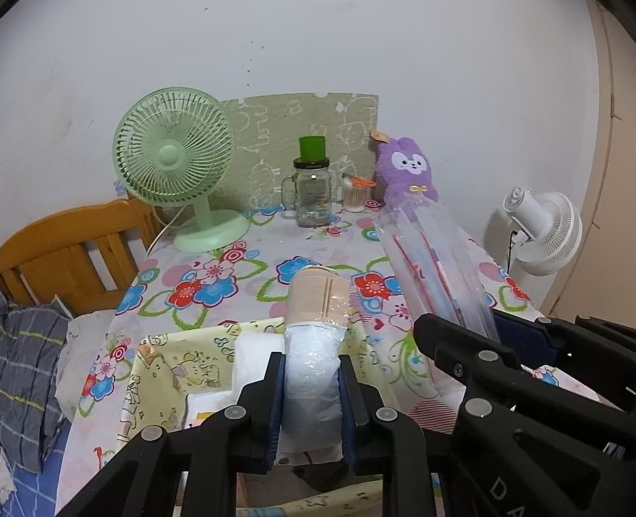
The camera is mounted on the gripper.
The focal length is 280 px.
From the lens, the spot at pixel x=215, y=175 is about 43.9 cm away.
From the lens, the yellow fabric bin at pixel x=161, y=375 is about 20.4 cm away.
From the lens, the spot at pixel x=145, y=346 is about 19.6 cm away.
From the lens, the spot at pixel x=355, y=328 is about 21.8 cm away.
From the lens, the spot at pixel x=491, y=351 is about 7.8 cm away.
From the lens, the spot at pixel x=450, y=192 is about 75.2 cm away.
